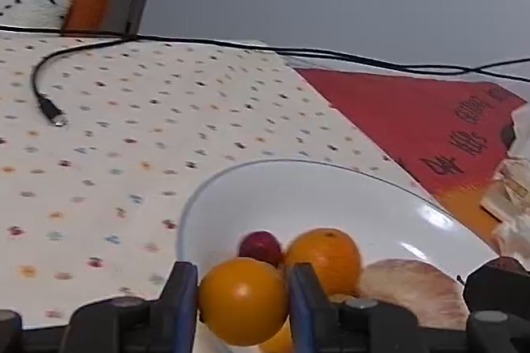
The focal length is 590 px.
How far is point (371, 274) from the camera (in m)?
0.317
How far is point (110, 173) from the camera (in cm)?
35.5
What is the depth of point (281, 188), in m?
0.348
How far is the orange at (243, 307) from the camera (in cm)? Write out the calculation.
True span ≈ 2.2 cm
Edge pixels: (243, 257), (243, 345)
Span in the image = 345 - 257 = 88 px
Distance from the camera = focal length × true span / span in the image = 590 × 2.2 / 88 = 14.8 cm
